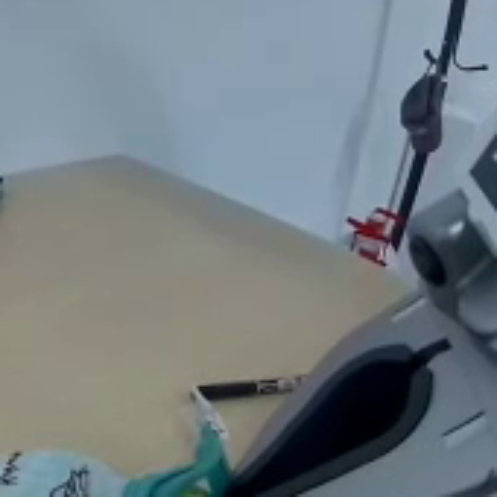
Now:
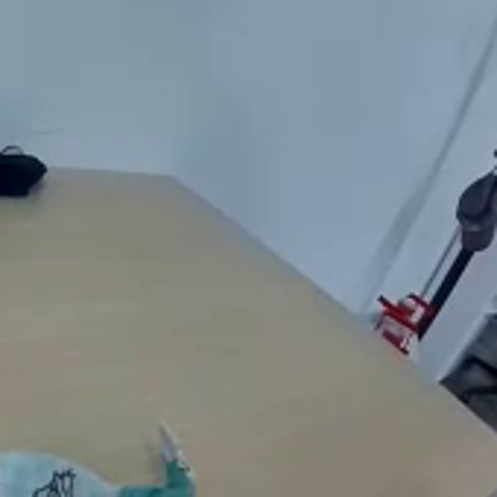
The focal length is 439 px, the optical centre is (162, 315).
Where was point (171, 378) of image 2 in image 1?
[166, 334]
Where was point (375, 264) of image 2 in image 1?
[336, 188]
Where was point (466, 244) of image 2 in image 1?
[418, 148]
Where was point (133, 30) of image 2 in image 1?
[47, 26]
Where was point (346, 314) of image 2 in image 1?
[318, 242]
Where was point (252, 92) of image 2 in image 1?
[176, 54]
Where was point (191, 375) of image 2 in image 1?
[184, 327]
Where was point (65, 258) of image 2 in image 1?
[42, 255]
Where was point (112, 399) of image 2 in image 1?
[119, 364]
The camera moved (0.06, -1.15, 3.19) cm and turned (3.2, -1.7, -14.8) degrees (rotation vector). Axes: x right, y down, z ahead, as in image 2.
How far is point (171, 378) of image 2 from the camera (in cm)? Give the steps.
In image 1: (166, 334)
Lens distortion: small
With the camera's turn undone = (166, 334) rotated by (-3.2, 1.7, 14.8) degrees = (171, 360)
Parallax in y = 360 - 378 = -18 px
Pixels from centre = 360 - 315 = 45 px
Depth = (focal length * move down - pixels from centre * move ahead) / parallax = (439 * (-1.15) - 45 * 3.19) / (-18) = (-504.85 - 143.55) / (-18) = -648.4 / (-18) = 36.0 cm
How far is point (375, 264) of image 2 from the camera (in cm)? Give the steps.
In image 1: (336, 188)
Lens distortion: too large to triangulate
Depth ≈ 151.8 cm
